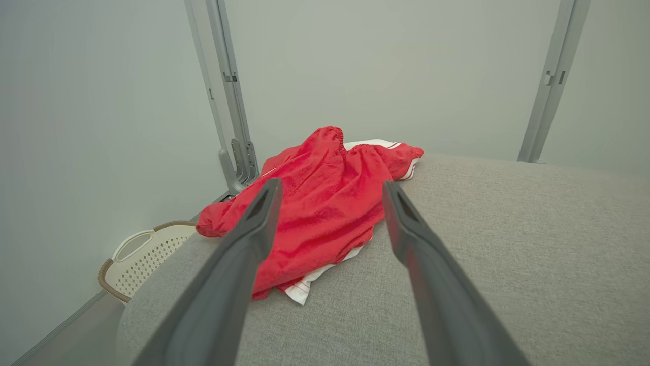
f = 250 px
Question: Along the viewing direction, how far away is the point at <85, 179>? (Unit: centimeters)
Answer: 51.2 cm

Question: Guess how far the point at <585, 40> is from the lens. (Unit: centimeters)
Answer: 55.4 cm

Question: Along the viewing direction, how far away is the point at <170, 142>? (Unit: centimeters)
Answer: 69.1 cm

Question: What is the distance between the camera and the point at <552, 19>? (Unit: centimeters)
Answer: 55.0 cm

